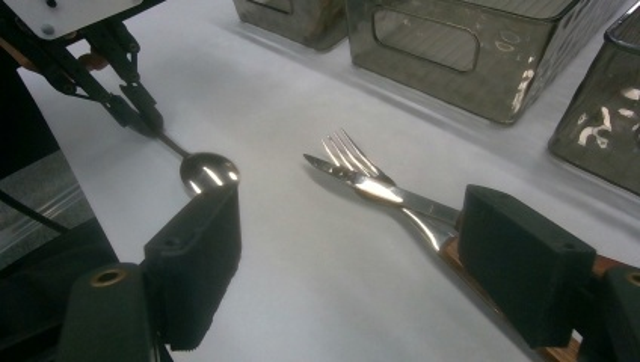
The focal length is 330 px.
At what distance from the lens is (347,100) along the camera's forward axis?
272mm

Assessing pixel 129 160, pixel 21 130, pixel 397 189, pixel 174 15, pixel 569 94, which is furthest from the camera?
pixel 21 130

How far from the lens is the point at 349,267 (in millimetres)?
185

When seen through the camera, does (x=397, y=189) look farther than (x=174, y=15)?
No

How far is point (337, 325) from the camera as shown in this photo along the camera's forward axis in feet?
0.549

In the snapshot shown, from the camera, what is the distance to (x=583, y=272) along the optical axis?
0.065 metres

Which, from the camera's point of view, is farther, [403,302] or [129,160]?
[129,160]

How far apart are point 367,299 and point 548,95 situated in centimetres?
19.9

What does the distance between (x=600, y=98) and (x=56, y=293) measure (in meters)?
0.375

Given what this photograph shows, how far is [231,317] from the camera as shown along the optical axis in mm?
178

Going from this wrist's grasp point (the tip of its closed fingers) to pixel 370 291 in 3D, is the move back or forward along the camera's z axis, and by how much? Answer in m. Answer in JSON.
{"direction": "forward", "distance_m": 0.062}

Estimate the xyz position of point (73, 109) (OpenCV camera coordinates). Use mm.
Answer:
(-251, -73, 332)

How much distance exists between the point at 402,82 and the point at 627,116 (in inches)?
5.70

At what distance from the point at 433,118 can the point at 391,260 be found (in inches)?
4.63

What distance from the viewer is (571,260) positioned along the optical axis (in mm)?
64

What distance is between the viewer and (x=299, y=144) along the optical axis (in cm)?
25.1

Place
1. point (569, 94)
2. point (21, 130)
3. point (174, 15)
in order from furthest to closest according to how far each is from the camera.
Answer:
point (21, 130) > point (174, 15) > point (569, 94)

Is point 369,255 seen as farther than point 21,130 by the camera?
No

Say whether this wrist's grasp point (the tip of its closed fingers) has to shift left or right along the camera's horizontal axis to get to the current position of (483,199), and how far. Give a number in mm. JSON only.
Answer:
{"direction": "right", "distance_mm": 35}

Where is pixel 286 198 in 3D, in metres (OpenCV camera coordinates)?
(-0.023, 0.012, 0.221)

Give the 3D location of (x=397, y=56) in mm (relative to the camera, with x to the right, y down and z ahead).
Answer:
(60, -96, 252)

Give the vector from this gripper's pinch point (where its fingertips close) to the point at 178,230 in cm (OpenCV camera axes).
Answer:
(-4.0, 0.4, -4.0)

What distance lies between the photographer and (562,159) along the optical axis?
0.661 feet

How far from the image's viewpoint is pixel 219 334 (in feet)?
0.571

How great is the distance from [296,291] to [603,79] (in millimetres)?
188

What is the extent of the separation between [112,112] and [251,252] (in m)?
0.169

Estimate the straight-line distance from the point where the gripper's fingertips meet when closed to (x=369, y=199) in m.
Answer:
0.099
